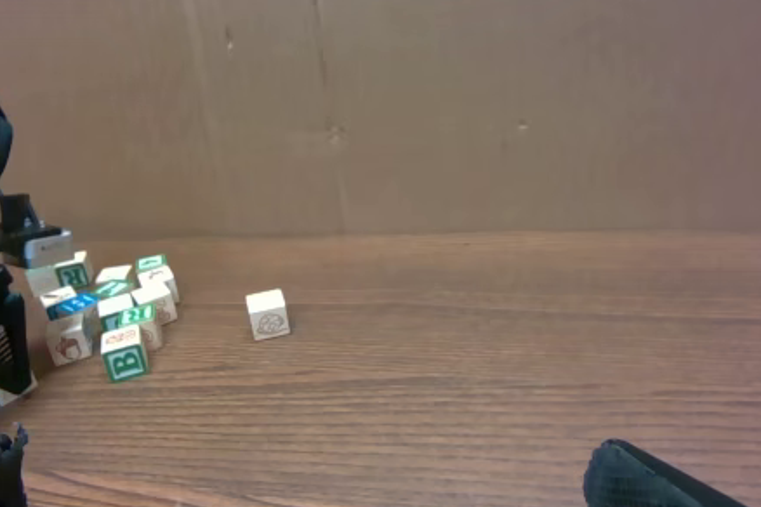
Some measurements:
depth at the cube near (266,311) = 46 cm
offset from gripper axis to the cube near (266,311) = 4 cm to the left, then 16 cm down
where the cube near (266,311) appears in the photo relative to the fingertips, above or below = above
